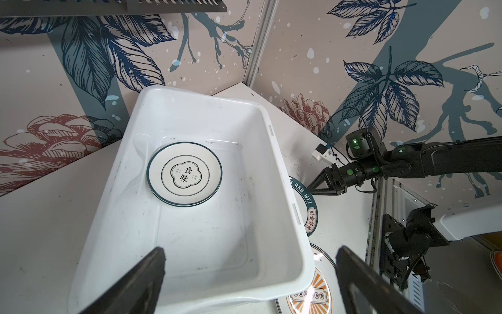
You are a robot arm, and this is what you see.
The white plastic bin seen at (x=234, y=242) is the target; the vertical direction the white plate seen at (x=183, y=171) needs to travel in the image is down.
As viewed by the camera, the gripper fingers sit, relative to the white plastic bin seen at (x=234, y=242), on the right.
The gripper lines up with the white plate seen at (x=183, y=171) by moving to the left.
